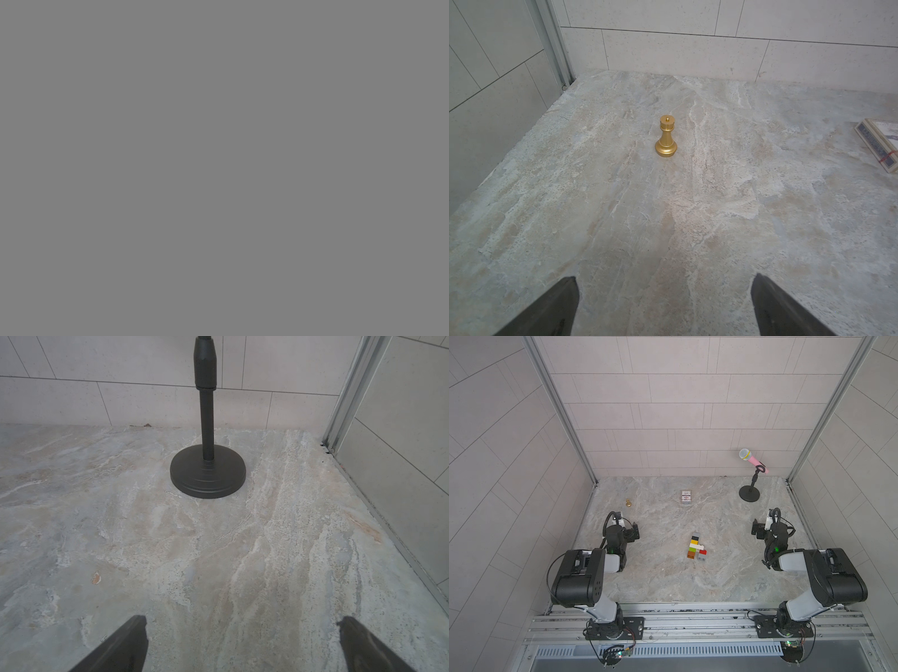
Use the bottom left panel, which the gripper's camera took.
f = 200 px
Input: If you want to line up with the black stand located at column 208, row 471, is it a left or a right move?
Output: left
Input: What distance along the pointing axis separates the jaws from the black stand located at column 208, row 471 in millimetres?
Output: 225 mm
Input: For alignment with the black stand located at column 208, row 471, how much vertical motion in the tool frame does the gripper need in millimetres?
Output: up: 6 mm
